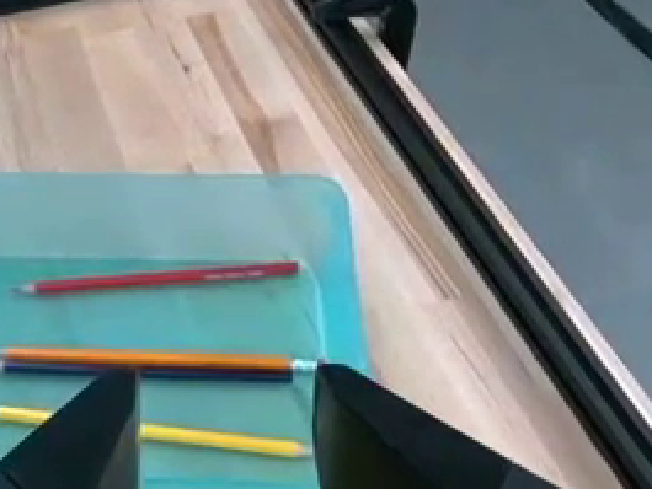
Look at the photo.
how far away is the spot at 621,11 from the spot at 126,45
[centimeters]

About 196.2 centimeters apart.

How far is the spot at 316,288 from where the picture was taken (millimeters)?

Around 495 millimeters.

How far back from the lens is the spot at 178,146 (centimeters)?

Close to 56.1 centimeters.

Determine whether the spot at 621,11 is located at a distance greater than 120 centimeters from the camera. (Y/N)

Y

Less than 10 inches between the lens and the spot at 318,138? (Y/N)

N

